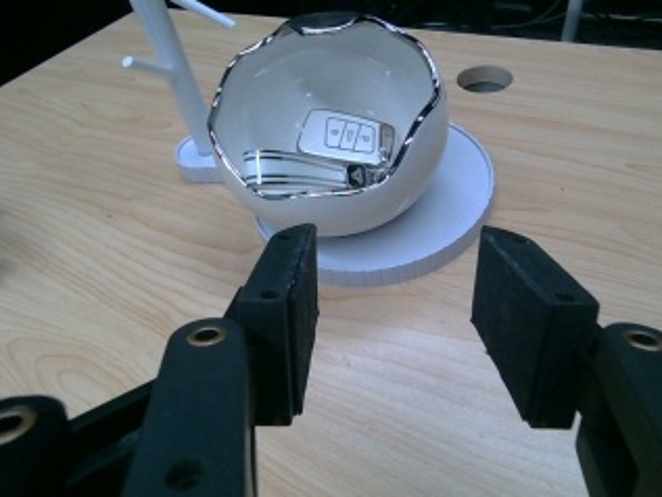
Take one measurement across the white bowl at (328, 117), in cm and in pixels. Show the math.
True size: about 13.2 cm
Edge pixels: (209, 124), (447, 124)
Size in the image = 447 - 209 = 238 px
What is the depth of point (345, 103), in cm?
31.4
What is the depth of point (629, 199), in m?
0.29
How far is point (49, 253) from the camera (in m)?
0.33
